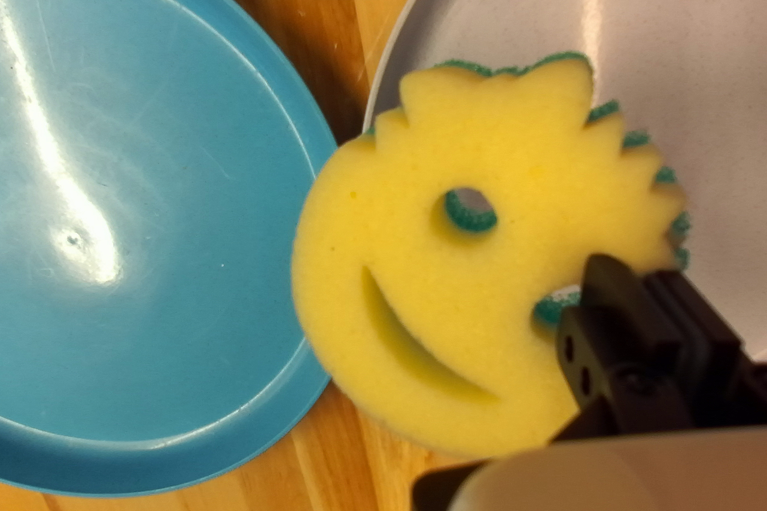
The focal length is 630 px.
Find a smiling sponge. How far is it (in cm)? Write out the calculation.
Location: (429, 268)
Opposite edges: (366, 412), (592, 81)
Size in the image = √((592 − 366)² + (412 − 81)²) = 401 px
Actual size ≈ 9.7 cm
Depth = focal length × actual size ÷ size in the image = 630 × 9.7 ÷ 401 = 15.2 cm
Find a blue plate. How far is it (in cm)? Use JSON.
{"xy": [70, 145], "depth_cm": 25.8}
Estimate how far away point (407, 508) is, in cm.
34.8
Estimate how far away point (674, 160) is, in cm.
26.1
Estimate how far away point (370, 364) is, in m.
0.166
